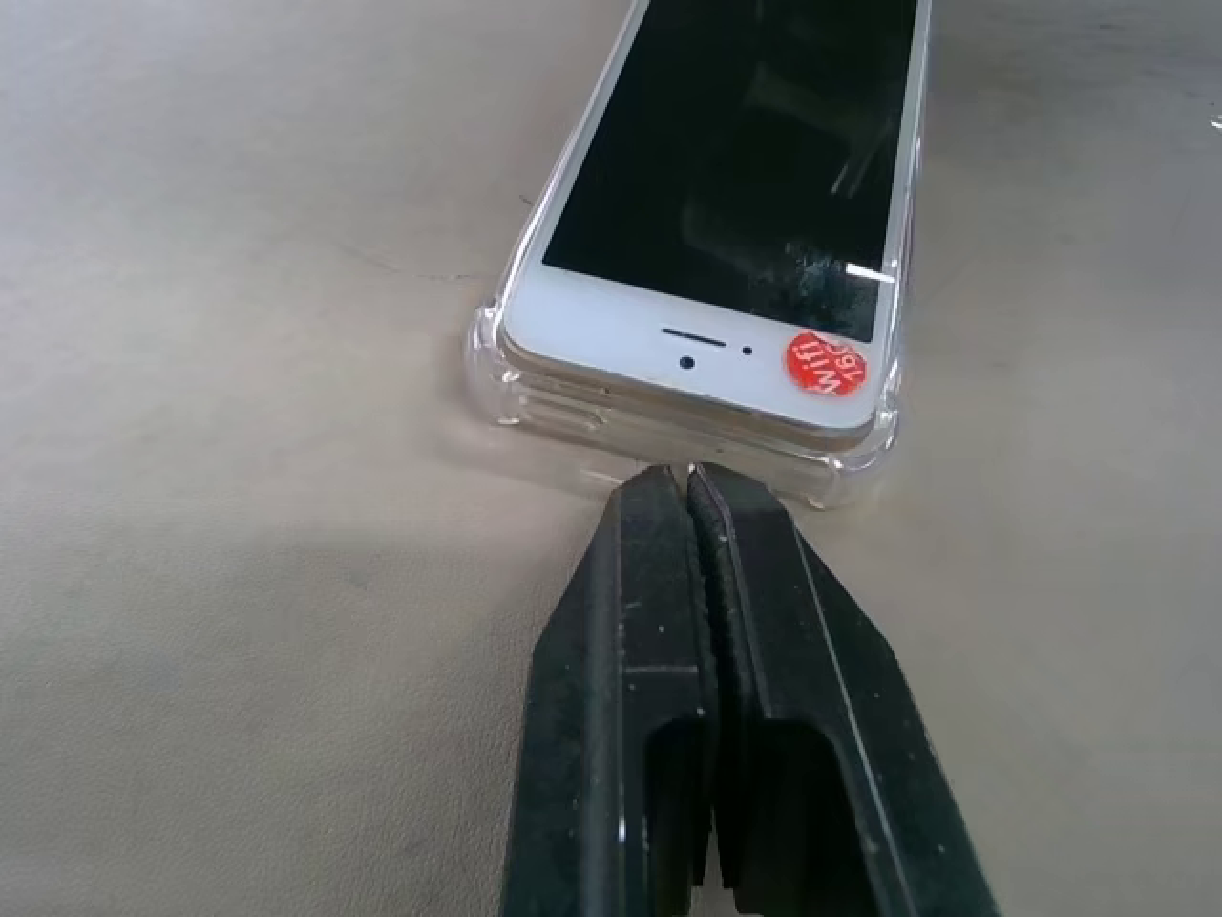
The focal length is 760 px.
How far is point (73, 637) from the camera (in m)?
0.091
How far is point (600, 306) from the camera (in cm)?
10.7
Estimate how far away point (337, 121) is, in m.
0.138
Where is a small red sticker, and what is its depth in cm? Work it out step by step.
Pixel: (827, 358)
Opposite edges: (785, 352), (863, 382)
Apparent size = √((863 - 785)² + (382 - 352)²) = 84 px
Actual size ≈ 1.2 cm
Depth = focal length × actual size / apparent size = 760 × 1.2 / 84 = 10.9 cm
